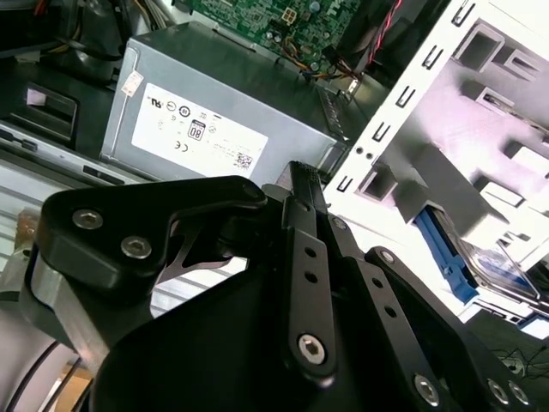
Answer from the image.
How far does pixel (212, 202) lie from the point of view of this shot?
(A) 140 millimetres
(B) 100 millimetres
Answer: (B)
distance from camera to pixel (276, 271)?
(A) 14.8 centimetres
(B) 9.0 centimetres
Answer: (B)
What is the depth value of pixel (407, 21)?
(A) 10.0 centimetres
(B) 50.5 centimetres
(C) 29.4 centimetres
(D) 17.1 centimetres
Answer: (D)
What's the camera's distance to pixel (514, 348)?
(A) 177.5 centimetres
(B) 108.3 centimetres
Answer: (A)
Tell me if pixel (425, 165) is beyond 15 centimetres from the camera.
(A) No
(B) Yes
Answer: (B)
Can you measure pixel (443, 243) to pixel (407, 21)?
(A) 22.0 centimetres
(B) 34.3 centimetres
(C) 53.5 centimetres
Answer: (A)
